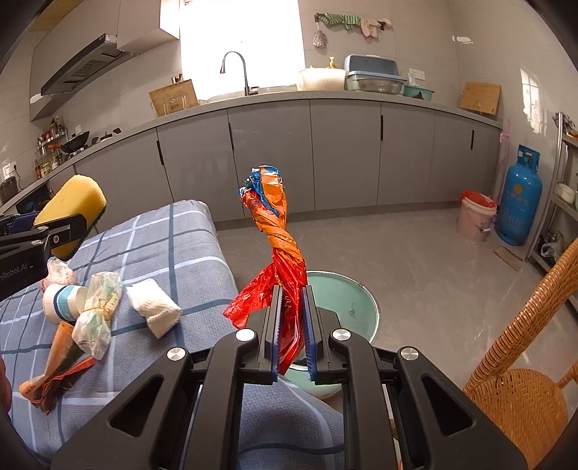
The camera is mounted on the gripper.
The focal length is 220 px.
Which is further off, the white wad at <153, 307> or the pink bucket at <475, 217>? pink bucket
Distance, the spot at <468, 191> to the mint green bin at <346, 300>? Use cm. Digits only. 127.8
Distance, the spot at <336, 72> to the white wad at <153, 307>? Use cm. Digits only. 124.3
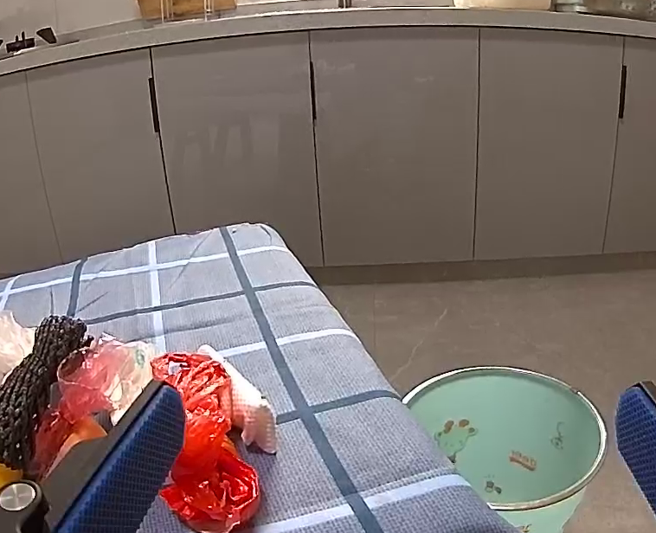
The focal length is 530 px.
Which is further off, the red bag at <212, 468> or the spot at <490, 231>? spot at <490, 231>
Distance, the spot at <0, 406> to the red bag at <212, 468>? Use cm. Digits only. 14.7
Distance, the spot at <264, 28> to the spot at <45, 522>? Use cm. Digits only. 132.0
